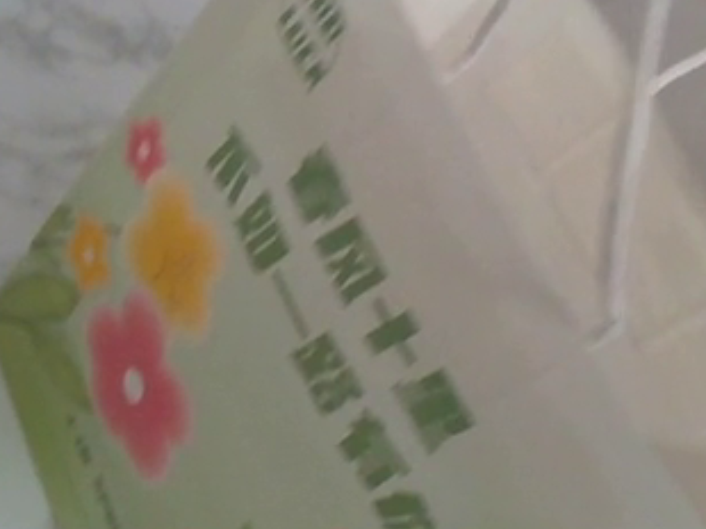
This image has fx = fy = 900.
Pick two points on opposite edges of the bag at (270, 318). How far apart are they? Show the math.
Physical span ≈ 28.4 cm
Endpoints: (18, 409), (689, 167)
Apparent span = sqrt((689 - 18)^2 + (409 - 167)^2) = 713 px
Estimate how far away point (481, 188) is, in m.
0.212
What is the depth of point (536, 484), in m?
0.218
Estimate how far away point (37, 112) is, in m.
0.475
